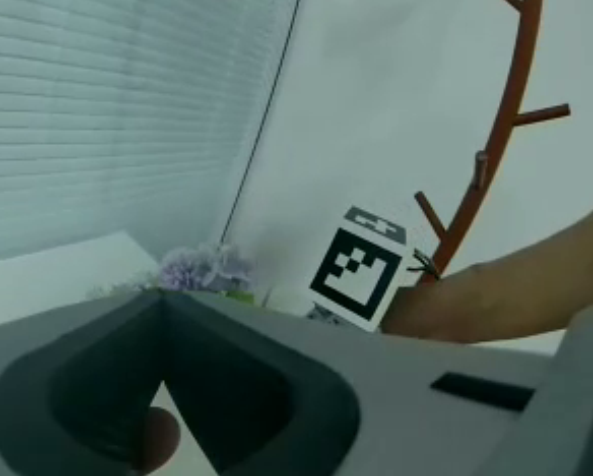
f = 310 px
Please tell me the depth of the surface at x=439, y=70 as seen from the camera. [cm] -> 68.9 cm
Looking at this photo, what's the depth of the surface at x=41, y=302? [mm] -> 308 mm
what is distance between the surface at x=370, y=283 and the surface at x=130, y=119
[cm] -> 38.8 cm
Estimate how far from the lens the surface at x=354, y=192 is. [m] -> 0.816 m
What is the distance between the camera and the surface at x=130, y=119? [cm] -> 39.1 cm
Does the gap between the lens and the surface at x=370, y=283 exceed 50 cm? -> nope
